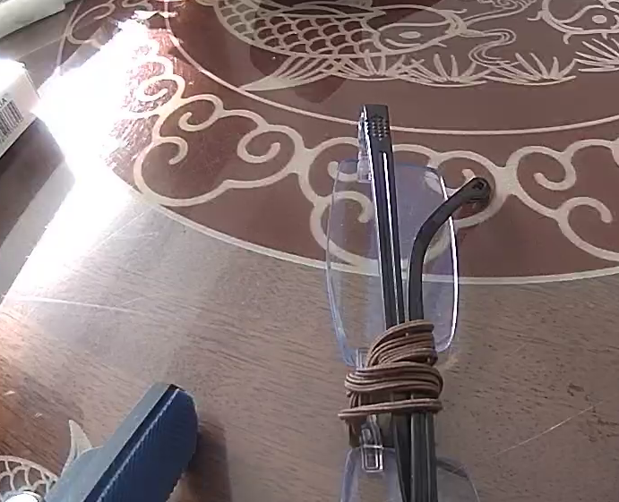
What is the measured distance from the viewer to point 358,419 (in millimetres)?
114

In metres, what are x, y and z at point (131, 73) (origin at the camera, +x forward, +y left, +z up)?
(0.204, 0.073, 0.068)

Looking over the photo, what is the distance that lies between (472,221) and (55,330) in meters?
0.119

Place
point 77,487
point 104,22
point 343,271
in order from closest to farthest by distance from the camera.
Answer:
point 77,487 < point 343,271 < point 104,22

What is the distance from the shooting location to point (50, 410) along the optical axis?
0.130 metres

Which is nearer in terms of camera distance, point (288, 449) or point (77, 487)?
point (77, 487)

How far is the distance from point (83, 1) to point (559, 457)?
0.291 m

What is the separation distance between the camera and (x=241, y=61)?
0.195 metres

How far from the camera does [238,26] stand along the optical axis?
21.0 centimetres

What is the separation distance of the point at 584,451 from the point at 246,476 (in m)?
0.073

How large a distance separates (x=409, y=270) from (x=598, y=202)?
0.057 metres

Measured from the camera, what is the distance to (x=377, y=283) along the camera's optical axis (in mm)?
134

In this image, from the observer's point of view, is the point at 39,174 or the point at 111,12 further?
the point at 111,12

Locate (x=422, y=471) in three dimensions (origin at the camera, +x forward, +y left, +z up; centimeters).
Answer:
(9.8, -2.0, -4.2)

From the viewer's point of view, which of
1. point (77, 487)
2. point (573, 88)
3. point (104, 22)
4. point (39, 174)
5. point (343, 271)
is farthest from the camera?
point (104, 22)

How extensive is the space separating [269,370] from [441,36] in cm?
13.4

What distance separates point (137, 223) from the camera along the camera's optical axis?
159 millimetres

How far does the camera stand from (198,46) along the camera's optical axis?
20.7 centimetres

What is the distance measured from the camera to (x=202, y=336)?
5.30 inches

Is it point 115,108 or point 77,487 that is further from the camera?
point 115,108

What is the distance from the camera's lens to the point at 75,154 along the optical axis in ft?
0.601

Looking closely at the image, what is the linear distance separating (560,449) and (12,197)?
0.187 meters

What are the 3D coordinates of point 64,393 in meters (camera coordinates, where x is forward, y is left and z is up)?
(0.132, 0.066, -0.037)
